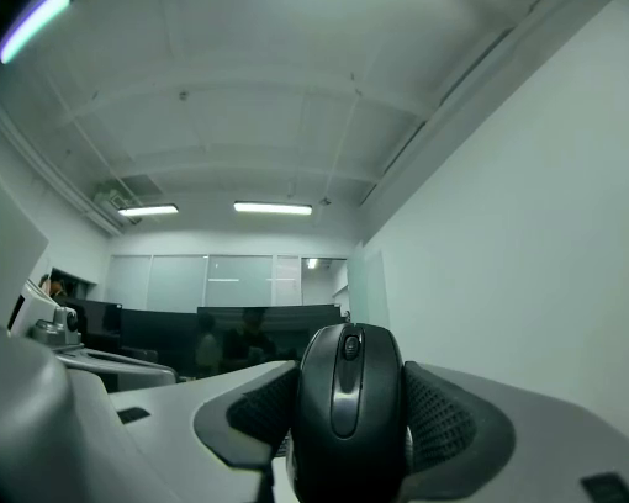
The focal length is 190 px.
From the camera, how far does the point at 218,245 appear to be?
3724mm

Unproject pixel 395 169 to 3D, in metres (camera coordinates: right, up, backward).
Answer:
(1.431, 1.547, -3.113)

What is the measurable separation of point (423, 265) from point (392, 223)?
999 millimetres

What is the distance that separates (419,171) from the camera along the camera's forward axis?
2.488 meters

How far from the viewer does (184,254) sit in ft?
11.645

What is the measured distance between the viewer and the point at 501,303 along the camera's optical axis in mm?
960

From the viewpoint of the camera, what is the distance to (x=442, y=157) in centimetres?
201.7

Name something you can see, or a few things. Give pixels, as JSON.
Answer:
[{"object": "black plastic computer mouse", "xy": [349, 428]}]

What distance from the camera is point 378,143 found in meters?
2.973

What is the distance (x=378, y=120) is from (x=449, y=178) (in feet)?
5.415

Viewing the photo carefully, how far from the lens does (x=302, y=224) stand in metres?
4.204

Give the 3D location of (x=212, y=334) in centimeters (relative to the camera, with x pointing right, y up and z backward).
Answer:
(-46.8, -35.9, -76.2)

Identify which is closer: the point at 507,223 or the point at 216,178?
the point at 507,223

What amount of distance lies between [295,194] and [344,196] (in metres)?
1.185

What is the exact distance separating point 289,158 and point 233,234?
1.867 metres

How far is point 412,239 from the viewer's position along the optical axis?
2.227m

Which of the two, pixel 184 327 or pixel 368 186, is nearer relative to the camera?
pixel 184 327

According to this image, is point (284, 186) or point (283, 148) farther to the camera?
point (284, 186)
